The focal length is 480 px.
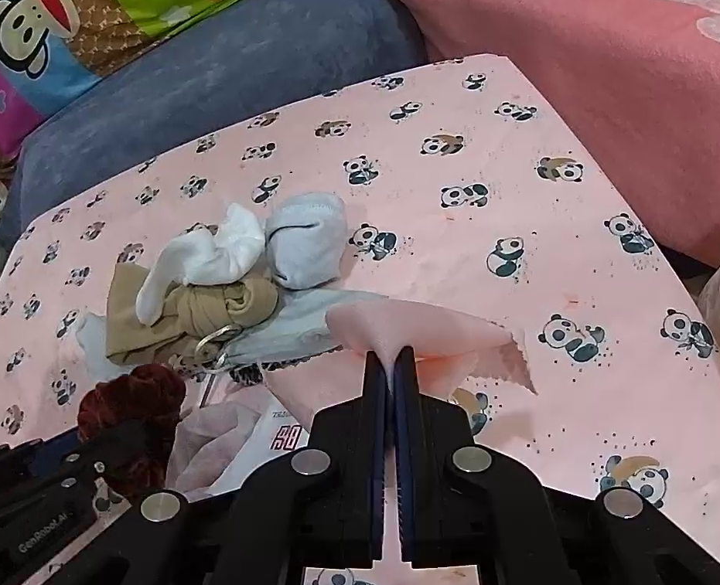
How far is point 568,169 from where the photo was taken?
12.61 inches

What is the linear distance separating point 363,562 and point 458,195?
0.973 feet

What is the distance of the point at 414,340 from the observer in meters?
0.14

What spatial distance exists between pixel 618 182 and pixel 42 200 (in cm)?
77.2

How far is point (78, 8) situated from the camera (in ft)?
2.26

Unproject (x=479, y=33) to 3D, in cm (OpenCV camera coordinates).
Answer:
(15.3, -33.4, 54.3)

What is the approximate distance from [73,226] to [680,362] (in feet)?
1.95

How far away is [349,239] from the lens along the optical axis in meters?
0.34

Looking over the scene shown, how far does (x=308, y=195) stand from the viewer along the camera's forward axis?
311 mm

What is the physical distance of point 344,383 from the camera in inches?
5.56

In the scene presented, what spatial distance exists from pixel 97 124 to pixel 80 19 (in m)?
0.28

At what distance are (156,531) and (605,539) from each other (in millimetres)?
71

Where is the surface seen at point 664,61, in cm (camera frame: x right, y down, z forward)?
(27.8, -20.8, 33.7)

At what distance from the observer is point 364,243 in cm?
33.7

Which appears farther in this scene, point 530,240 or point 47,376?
point 47,376

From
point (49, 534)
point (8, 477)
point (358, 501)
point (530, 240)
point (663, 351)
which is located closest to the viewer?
point (358, 501)

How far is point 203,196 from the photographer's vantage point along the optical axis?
42.9 centimetres

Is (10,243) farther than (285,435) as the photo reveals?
Yes

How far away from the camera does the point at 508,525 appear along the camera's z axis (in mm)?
66

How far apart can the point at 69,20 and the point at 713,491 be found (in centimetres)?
109.1

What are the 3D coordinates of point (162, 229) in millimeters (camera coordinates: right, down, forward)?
(-185, -56, 420)

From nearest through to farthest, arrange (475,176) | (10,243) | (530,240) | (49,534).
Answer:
1. (49,534)
2. (530,240)
3. (475,176)
4. (10,243)

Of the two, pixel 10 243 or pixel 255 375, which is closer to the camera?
pixel 255 375
